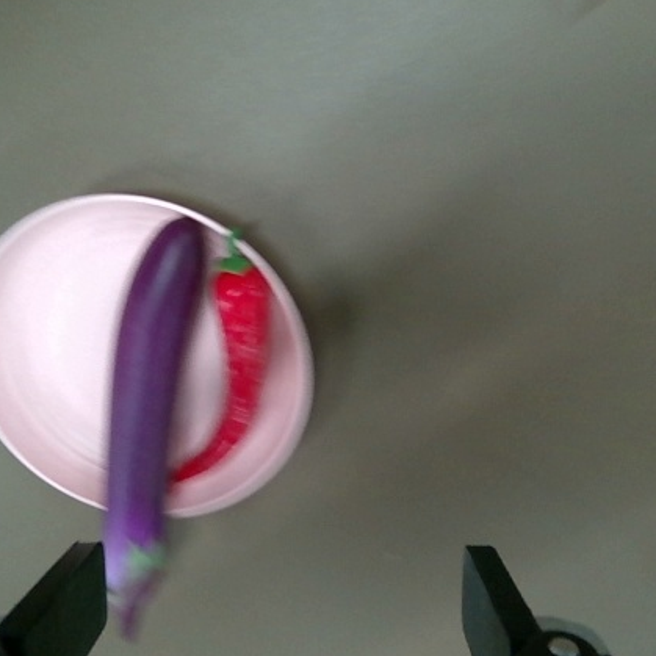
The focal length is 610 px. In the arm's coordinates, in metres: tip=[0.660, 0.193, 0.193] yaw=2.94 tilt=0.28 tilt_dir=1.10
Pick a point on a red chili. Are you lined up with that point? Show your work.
Red chili: pixel (240, 360)
Spot straight below the gripper: (333, 310)
Gap right in the image ~ -0.051 m
Gap up in the image ~ -0.023 m
Image right, in the arm's axes = (cos(yaw), sin(yaw)) = (cos(2.94), sin(2.94)) = (-0.980, 0.200)
Image up, in the arm's axes = (-sin(yaw), cos(yaw)) = (-0.200, -0.980)
Move = gap right * image right + gap up * image up = -0.051 * (-0.980, 0.200) + (-0.023) * (-0.200, -0.980) = (0.055, 0.012) m
Goal = tip + move = (0.660, 0.193) + (0.055, 0.012) = (0.715, 0.205) m
Distance to move = sqrt(0.055**2 + 0.012**2) = 0.056 m
Lined up (within 0.02 m)? 0.056 >= 0.02, so no
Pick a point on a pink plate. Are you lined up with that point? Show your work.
Pink plate: pixel (32, 337)
Spot straight below the gripper: (333, 310)
Gap right in the image ~ -0.181 m
Gap up in the image ~ -0.014 m
Image right, in the arm's axes = (cos(yaw), sin(yaw)) = (cos(2.94), sin(2.94)) = (-0.980, 0.200)
Image up, in the arm's axes = (-sin(yaw), cos(yaw)) = (-0.200, -0.980)
Move = gap right * image right + gap up * image up = -0.181 * (-0.980, 0.200) + (-0.014) * (-0.200, -0.980) = (0.180, -0.022) m
Goal = tip + move = (0.660, 0.193) + (0.180, -0.022) = (0.840, 0.171) m
Distance to move = sqrt(0.180**2 + (-0.022)**2) = 0.181 m
Lined up (within 0.02 m)? 0.181 >= 0.02, so no
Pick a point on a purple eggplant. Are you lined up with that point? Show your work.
Purple eggplant: pixel (151, 398)
Spot straight below the gripper: (333, 310)
Gap right in the image ~ -0.099 m
Gap up in the image ~ -0.036 m
Image right, in the arm's axes = (cos(yaw), sin(yaw)) = (cos(2.94), sin(2.94)) = (-0.980, 0.200)
Image up, in the arm's axes = (-sin(yaw), cos(yaw)) = (-0.200, -0.980)
Move = gap right * image right + gap up * image up = -0.099 * (-0.980, 0.200) + (-0.036) * (-0.200, -0.980) = (0.104, 0.015) m
Goal = tip + move = (0.660, 0.193) + (0.104, 0.015) = (0.764, 0.208) m
Distance to move = sqrt(0.104**2 + 0.015**2) = 0.105 m
Lined up (within 0.02 m)? 0.105 >= 0.02, so no
